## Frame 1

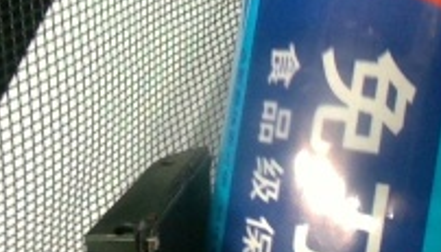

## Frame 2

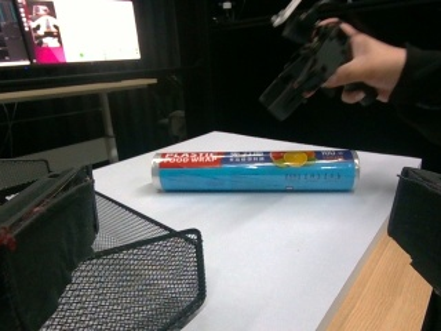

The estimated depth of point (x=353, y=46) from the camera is 36.8 centimeters.
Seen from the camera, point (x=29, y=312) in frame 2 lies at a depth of 6.1 centimeters.
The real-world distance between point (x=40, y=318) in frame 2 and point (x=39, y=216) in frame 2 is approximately 2.3 centimeters.
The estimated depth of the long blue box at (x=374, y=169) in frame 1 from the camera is 6.2 centimeters.
